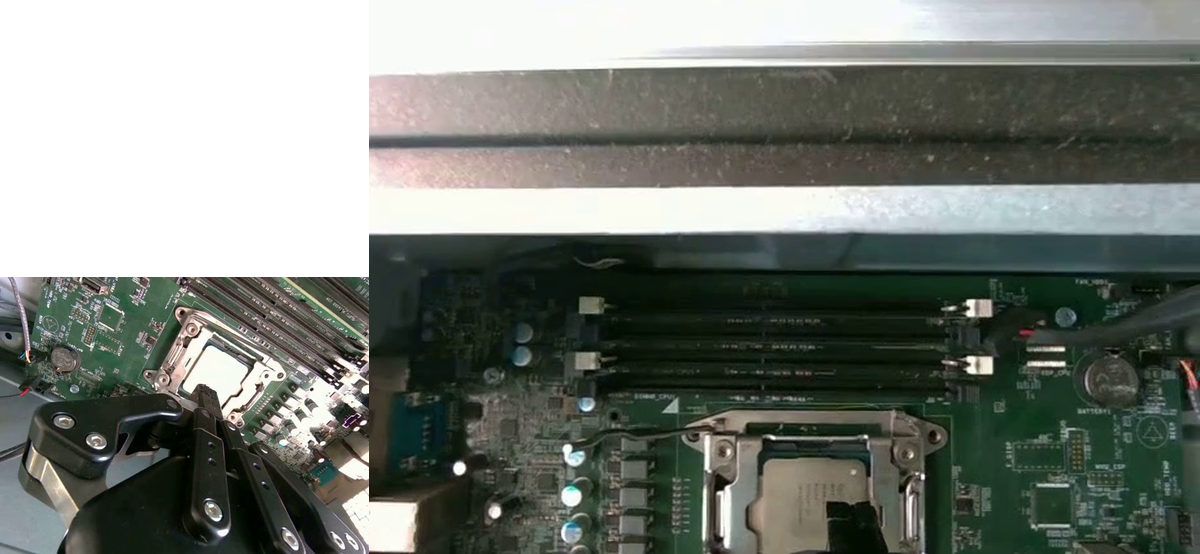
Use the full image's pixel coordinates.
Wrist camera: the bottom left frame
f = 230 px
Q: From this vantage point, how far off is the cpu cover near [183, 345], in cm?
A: roughly 17.5 cm
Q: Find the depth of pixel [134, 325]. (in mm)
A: roughly 174 mm
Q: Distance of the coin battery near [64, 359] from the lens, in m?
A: roughly 0.184 m
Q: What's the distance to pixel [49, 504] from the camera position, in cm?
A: roughly 7.9 cm
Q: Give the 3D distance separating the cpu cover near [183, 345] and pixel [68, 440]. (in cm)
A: roughly 12.8 cm
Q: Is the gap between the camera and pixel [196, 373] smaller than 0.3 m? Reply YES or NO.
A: YES
